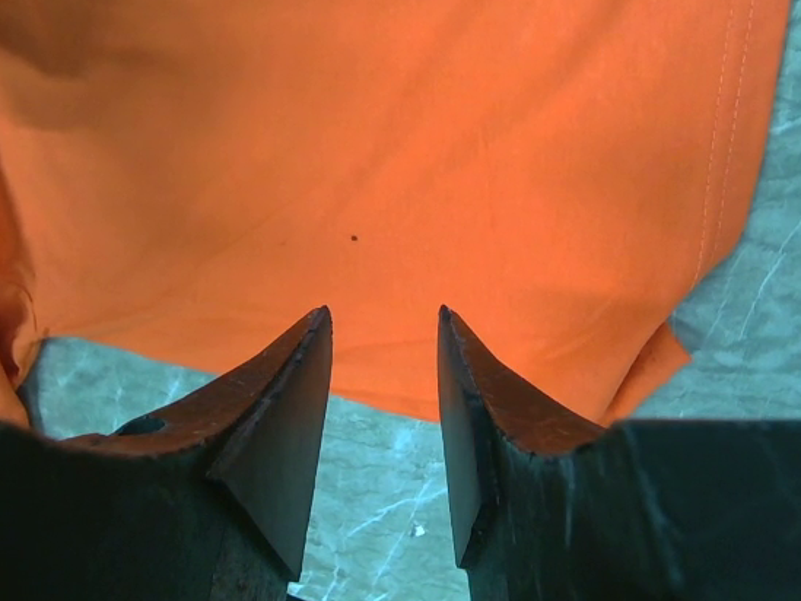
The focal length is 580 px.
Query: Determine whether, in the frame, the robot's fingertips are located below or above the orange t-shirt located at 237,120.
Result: below
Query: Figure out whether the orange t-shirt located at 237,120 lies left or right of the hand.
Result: left
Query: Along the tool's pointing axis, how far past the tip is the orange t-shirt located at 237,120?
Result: approximately 15.3 cm
